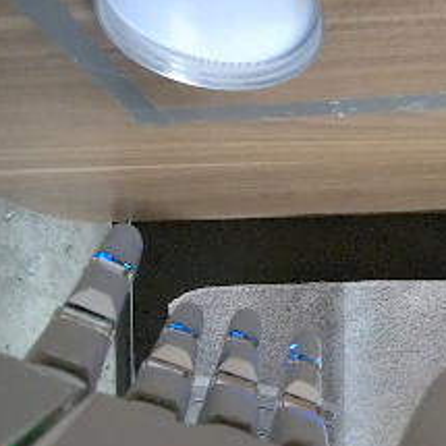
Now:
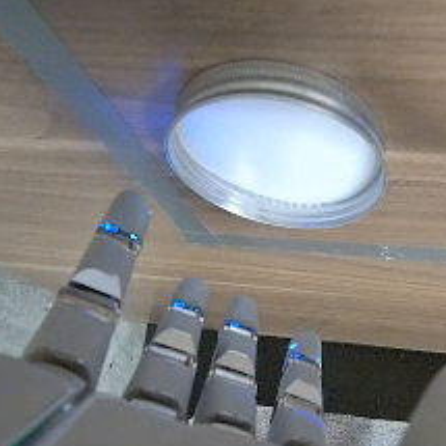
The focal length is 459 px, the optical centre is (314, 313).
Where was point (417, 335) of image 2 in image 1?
[381, 196]
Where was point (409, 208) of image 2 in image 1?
[352, 55]
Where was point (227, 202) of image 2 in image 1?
[168, 69]
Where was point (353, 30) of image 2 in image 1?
out of view
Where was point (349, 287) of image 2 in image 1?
[307, 153]
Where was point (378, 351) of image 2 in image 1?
[345, 219]
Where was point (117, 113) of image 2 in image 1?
out of view
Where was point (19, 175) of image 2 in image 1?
out of view
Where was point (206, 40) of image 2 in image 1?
out of view
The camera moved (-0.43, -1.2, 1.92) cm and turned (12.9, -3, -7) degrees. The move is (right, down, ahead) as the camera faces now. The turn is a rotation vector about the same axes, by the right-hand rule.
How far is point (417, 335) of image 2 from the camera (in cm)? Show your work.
Same point in image 1: (381, 196)
Lens distortion: small, but non-square pixels can throw off triangulation
Estimated depth ≈ 43.6 cm
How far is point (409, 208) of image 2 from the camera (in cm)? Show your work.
Same point in image 1: (352, 55)
Lens distortion: small, but non-square pixels can throw off triangulation
Estimated depth ≈ 21.6 cm
